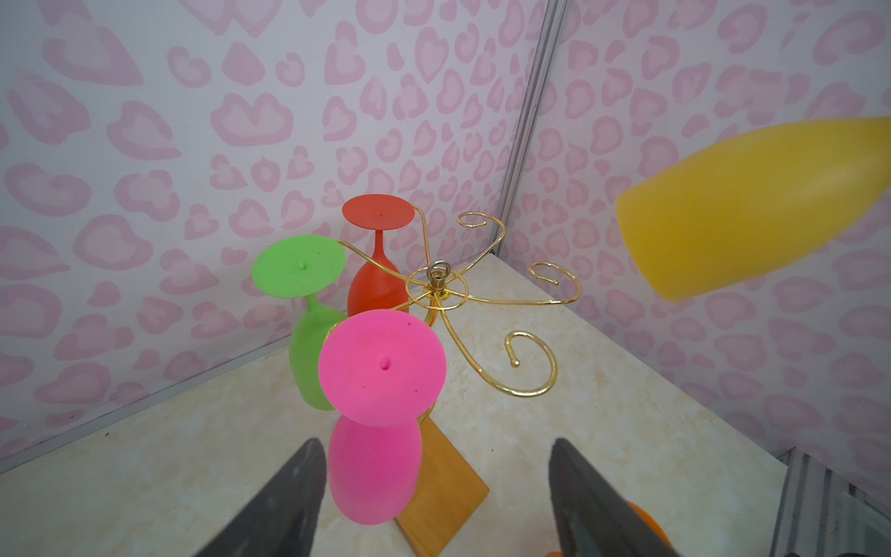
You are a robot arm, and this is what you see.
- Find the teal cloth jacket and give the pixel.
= Not found.
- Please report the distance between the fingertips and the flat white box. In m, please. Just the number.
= Flat white box not visible.
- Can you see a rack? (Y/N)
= Y.
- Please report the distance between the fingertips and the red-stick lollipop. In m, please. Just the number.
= Not in this picture.
